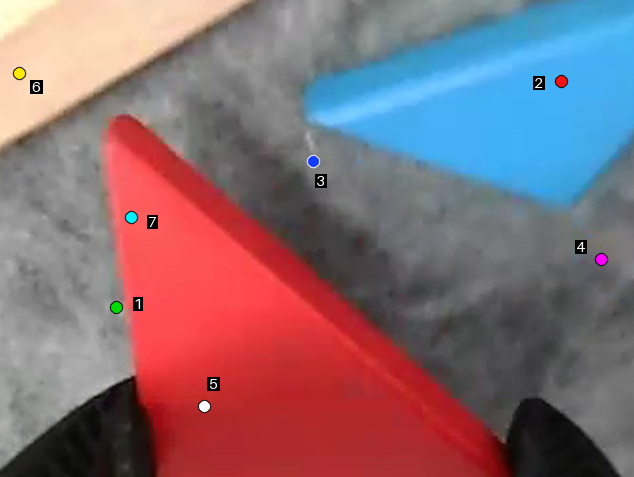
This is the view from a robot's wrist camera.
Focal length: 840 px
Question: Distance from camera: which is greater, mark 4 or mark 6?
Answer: Mark 4.

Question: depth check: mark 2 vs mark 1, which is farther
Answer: Mark 1.

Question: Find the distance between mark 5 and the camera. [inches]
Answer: 4.3 inches.

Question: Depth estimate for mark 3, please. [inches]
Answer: 4.4 inches.

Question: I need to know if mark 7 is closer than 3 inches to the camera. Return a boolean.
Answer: False

